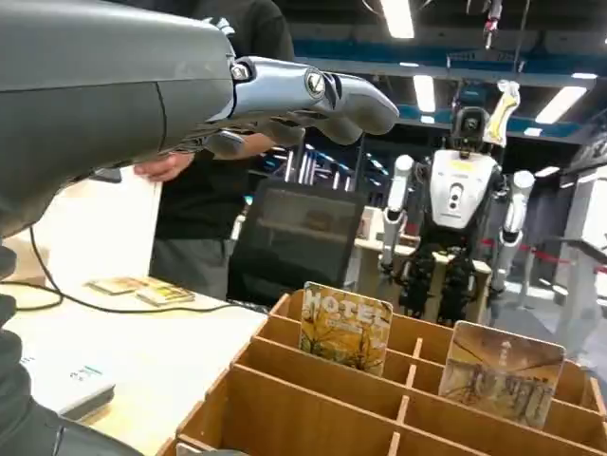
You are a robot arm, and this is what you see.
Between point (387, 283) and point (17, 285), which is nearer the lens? point (17, 285)
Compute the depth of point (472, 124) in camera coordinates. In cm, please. 207 cm
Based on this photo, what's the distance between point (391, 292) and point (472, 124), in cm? 96 cm
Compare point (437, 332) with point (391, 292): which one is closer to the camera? point (437, 332)
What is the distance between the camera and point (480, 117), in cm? 206 cm
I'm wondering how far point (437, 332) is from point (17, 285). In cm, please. 57 cm
